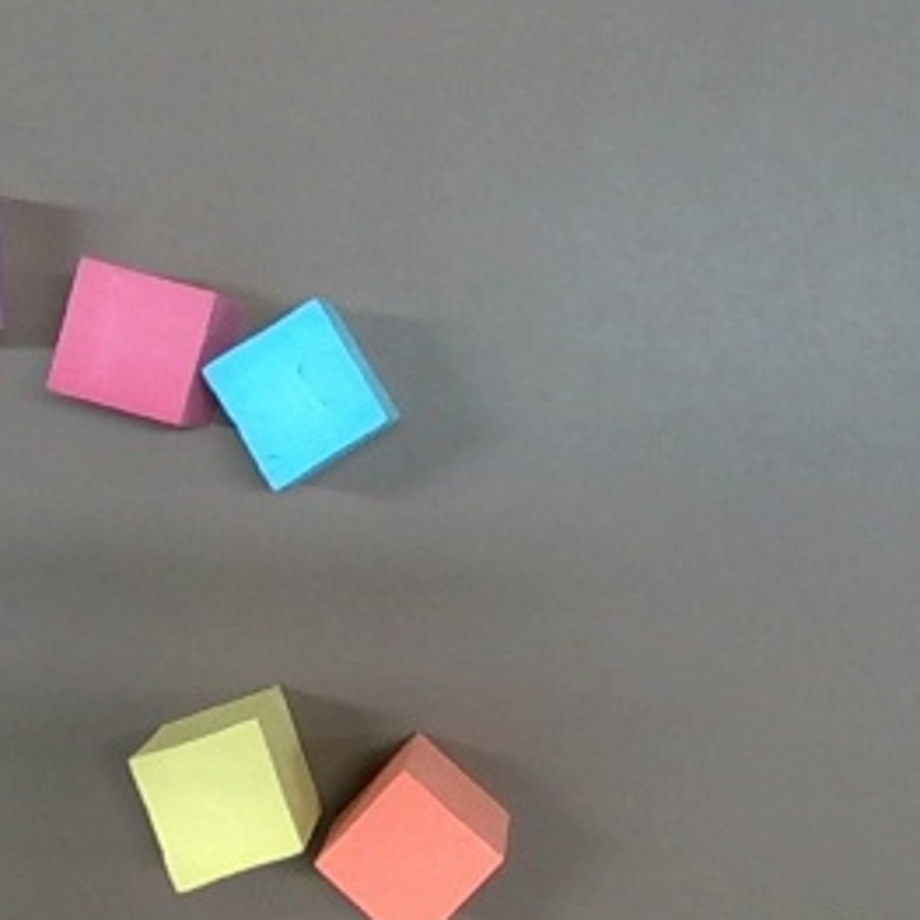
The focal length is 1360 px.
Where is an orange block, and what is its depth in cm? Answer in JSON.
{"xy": [414, 844], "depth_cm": 58.0}
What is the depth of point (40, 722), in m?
0.645
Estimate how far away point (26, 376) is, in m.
0.638
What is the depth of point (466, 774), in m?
0.637
